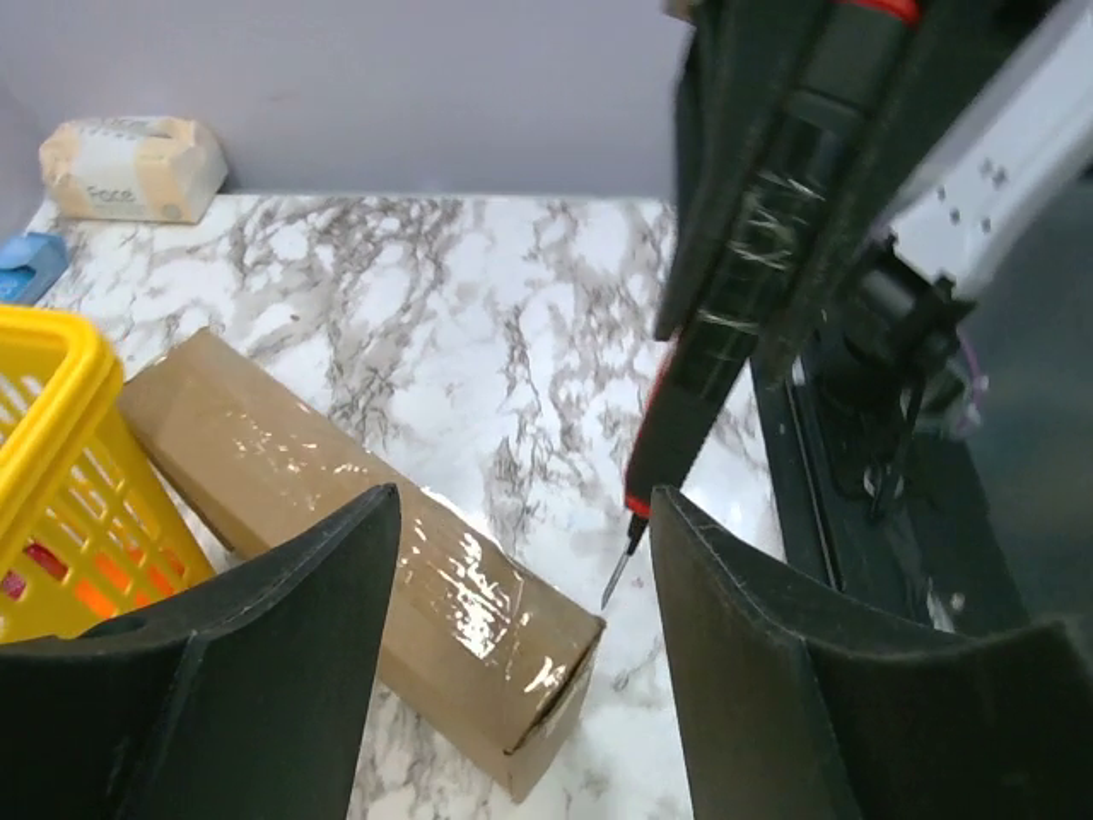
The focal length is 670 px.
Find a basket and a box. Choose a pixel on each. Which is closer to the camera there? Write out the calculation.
Basket: at (96, 545), depth ≈ 30.6 cm
Box: at (149, 169), depth ≈ 62.5 cm
Comparison: 30.6 < 62.5
Closer to the camera: basket
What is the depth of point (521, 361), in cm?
58.0
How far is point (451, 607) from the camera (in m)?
0.271
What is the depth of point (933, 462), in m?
0.525
